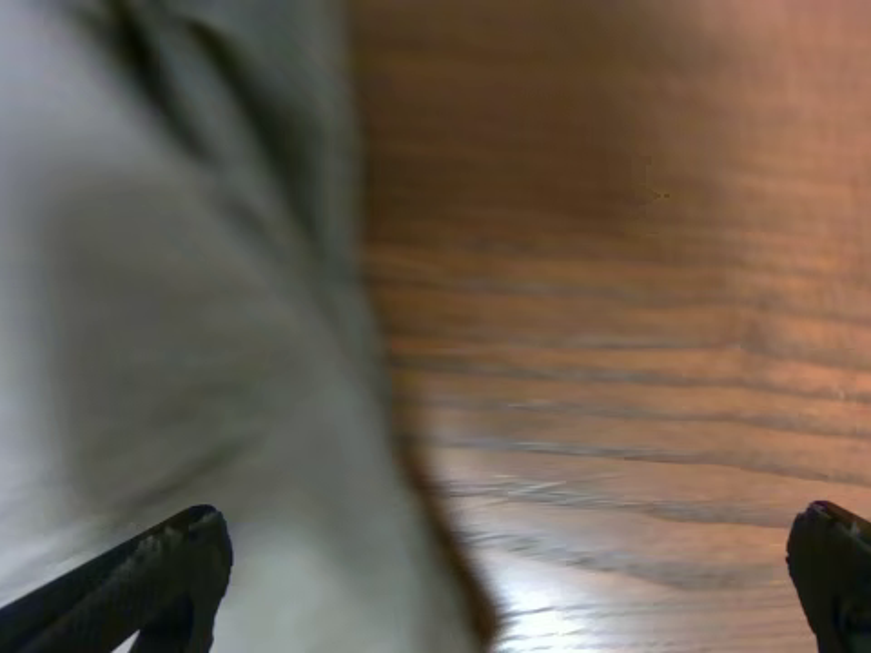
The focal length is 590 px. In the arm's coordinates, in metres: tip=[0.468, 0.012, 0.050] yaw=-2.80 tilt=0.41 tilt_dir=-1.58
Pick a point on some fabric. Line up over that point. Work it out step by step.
Fabric: pixel (155, 372)
Where the gripper would land: (476, 443)
Gap right in the image ≈ -0.076 m
Gap up in the image ≈ 0.020 m
Image right, in the arm's axes = (cos(yaw), sin(yaw)) = (cos(-2.80), sin(-2.80)) = (-0.942, -0.335)
Image up, in the arm's axes = (-sin(yaw), cos(yaw)) = (0.335, -0.942)
Move = gap right × image right + gap up × image up = -0.076 × (-0.942, -0.335) + 0.020 × (0.335, -0.942) = (0.078, 0.007) m
Target = tip + move = (0.468, 0.012) + (0.078, 0.007) = (0.546, 0.019) m
Length of the move = √(0.078² + 0.007²) = 0.078 m
Already lined up (within 0.02 m)? 0.078 ≥ 0.02, so no
